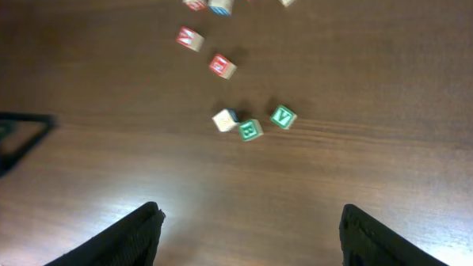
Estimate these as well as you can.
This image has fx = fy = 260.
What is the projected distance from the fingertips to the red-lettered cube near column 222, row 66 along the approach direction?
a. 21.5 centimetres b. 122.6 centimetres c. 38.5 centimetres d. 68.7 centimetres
c
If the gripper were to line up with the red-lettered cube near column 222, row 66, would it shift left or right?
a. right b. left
b
